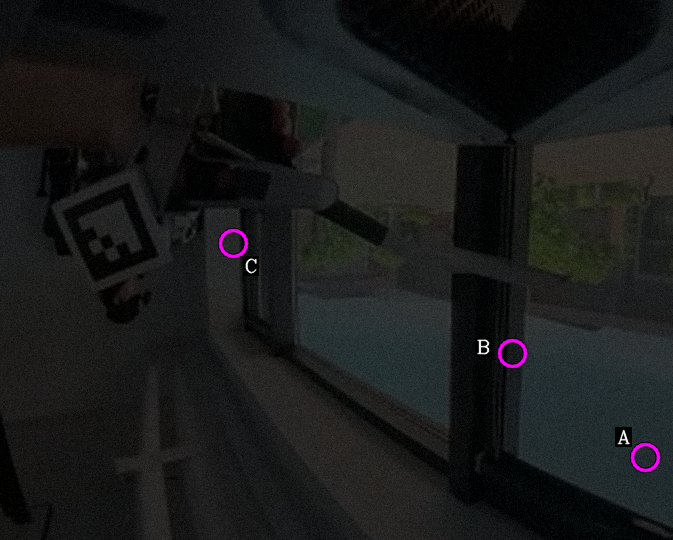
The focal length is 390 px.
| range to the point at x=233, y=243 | 3.187 m. |
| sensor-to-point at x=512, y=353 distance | 0.786 m. |
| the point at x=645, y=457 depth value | 0.516 m. |
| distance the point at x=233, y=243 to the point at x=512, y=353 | 2.684 m. |
